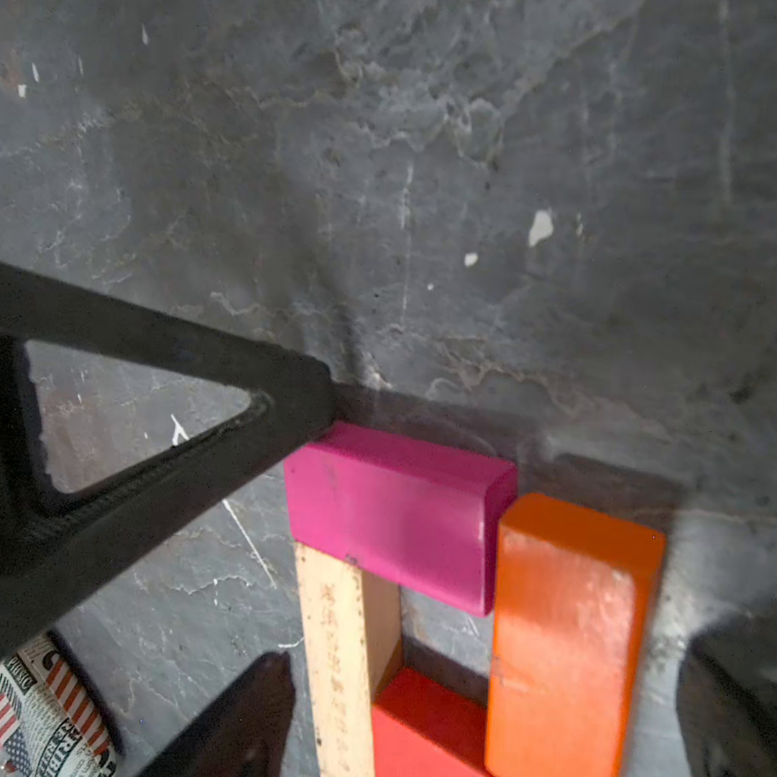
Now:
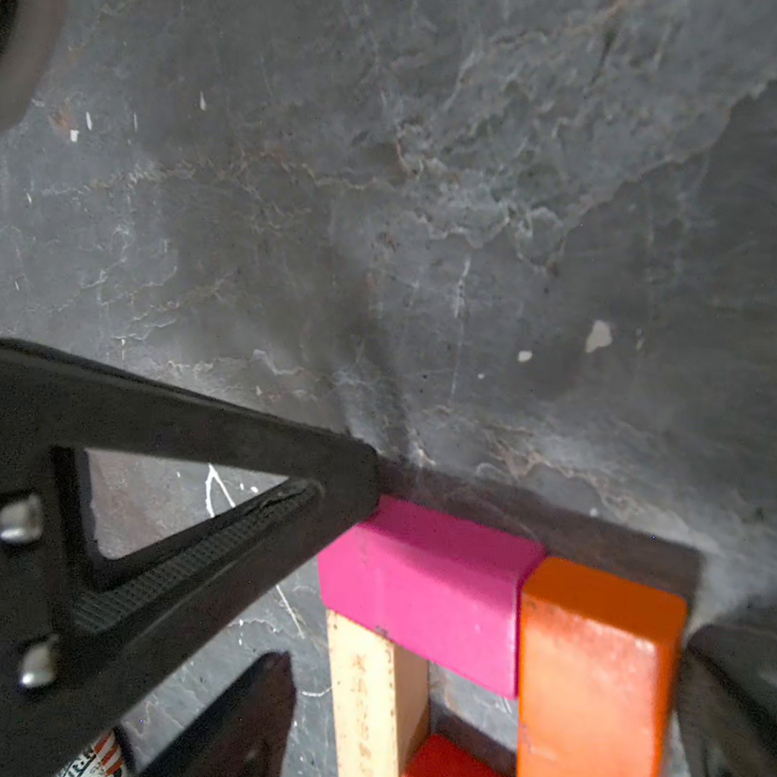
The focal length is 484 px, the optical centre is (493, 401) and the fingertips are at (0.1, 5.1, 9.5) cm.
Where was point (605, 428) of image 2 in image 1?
[552, 323]
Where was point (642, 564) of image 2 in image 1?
[597, 462]
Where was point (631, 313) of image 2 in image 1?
[570, 198]
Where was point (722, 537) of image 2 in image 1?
[669, 420]
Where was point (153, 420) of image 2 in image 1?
[81, 315]
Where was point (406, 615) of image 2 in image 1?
[373, 538]
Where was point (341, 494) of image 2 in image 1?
[294, 408]
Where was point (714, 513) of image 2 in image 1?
[660, 397]
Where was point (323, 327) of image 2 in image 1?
[275, 258]
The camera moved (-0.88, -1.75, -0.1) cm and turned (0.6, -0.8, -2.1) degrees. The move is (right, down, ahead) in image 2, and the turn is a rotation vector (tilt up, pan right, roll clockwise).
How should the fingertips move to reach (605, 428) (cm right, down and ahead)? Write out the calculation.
Match in image 1: (552, 323)
Lens distortion: small, but non-square pixels can throw off triangulation
Depth by eye ~ 9.5 cm
Right of the camera = (x - centre x) * depth / focal length = (605 - 493) * 9.5 / 484 = 2.2 cm
Down from the camera = (y - centre y) * depth / focal length = (428 - 401) * 9.5 / 484 = 0.5 cm
From the fingertips = (right, down, depth) - fingertips = (2.2, 0.5, 9.5) - (0.1, 5.1, 9.5) = (2.1, -4.6, 0.0) cm
Between the fingers? no
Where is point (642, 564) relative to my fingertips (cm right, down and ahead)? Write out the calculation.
Match in image 1: (597, 462)
Lens distortion: small
Corrected for the turn = (597, 462) rotated by (-0.6, 0.8, 2.1) degrees = (602, 471)
Shift in y = 471 - 564 = -93 px
Pixels from centre = 471 - 401 = 70 px
Depth = (focal length * move down - pixels from centre * move ahead) / shift = (484 * (-1.75) - 70 * (-0.1)) / (-93) = (-847 - (-7)) / (-93) = -840 / (-93) = 9.0 cm
Right of the camera ~ 2.8 cm
Down from the camera ~ 2.8 cm
From the fingertips = (right, down, depth) - fingertips = (2.8, 2.8, 9.0) - (0.1, 5.1, 9.5) = (2.7, -2.3, -0.5) cm
Between the fingers? no
